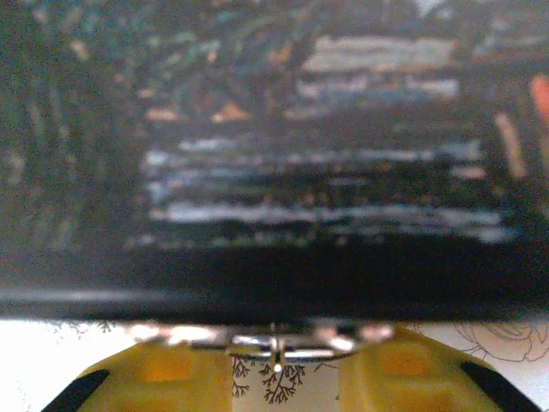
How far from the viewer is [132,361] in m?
0.066

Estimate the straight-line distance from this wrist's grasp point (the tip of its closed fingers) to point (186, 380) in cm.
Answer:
3.9

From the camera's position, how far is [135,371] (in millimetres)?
63

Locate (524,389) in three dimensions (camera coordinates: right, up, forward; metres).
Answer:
(0.069, -0.051, 0.092)

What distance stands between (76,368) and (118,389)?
6.0 cm

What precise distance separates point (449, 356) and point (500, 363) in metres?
0.044

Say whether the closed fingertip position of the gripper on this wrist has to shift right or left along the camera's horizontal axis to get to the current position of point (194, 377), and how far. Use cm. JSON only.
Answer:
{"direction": "left", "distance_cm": 1.7}

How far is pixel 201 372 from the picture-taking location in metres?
0.062

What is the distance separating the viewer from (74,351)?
104 mm

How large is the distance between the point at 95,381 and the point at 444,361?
0.214 ft

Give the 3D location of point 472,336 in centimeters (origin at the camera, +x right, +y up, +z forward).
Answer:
(5.7, -3.8, 9.6)

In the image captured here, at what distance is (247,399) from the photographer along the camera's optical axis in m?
0.097

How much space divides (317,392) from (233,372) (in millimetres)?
25

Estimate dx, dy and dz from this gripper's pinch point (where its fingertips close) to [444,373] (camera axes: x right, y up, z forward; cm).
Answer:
(2.9, 0.4, -3.4)

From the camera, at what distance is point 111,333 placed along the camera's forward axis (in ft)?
0.343

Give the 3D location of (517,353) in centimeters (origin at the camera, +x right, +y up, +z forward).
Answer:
(6.9, -4.2, 9.4)

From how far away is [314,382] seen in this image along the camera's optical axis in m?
0.096

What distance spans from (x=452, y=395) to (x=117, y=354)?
0.064 metres

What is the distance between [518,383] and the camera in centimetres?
9.2

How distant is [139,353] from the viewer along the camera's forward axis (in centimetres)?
6.9
